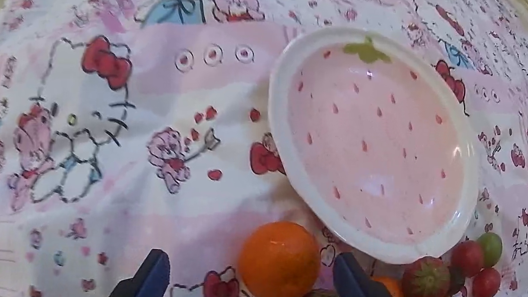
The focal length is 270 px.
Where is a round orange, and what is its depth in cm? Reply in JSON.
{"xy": [278, 265], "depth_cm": 12.0}
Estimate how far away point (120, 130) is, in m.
0.162
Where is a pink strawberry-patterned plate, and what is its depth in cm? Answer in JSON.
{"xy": [372, 134], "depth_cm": 19.5}
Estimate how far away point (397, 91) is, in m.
0.210
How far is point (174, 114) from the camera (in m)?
0.174
